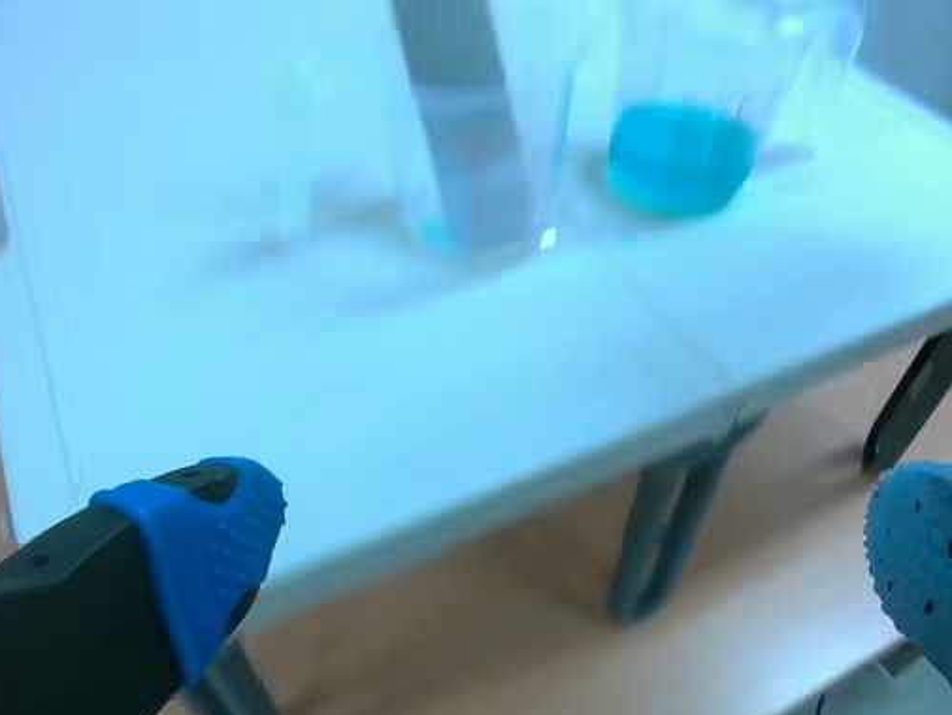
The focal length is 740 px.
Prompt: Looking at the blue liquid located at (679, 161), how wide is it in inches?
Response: 2.1 inches.

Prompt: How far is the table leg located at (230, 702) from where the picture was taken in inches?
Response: 13.9 inches.

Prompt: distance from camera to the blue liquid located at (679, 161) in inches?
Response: 14.7 inches.

